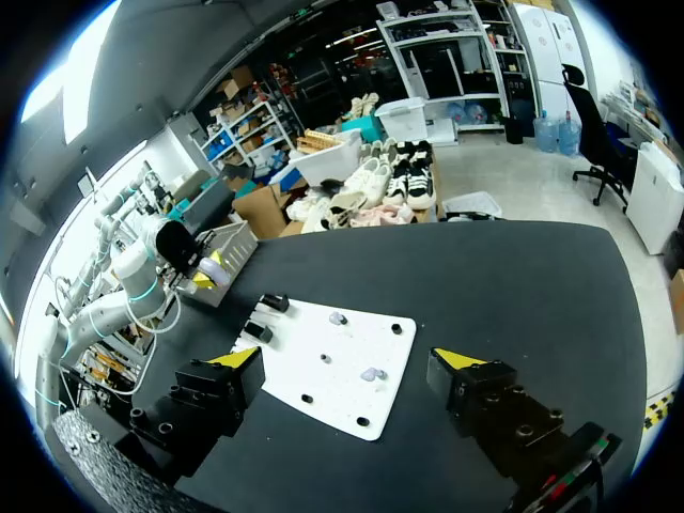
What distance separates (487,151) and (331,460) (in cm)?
273.4

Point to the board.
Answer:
[320, 400]

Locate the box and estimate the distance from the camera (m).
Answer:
(232, 247), 0.523 m

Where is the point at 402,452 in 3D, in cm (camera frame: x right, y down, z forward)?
(5.9, 19.6, 17.5)

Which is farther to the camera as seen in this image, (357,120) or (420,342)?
(357,120)

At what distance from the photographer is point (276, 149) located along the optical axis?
335.0cm

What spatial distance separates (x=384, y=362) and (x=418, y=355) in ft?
0.138

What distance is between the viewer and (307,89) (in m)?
2.874

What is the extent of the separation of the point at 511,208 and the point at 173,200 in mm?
2409

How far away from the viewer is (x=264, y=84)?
2324 mm

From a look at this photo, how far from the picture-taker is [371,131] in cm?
123.1

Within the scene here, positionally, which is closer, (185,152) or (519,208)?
(519,208)

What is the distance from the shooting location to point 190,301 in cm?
57.7

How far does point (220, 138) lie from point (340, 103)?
2.453 m

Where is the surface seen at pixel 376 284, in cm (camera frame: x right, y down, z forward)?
(4.6, 2.5, 34.5)

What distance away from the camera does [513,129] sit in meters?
1.692

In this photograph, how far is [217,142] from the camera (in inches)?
139.60

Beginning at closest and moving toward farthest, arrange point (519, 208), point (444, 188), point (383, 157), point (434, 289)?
1. point (434, 289)
2. point (383, 157)
3. point (519, 208)
4. point (444, 188)

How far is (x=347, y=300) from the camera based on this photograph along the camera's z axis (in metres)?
0.346
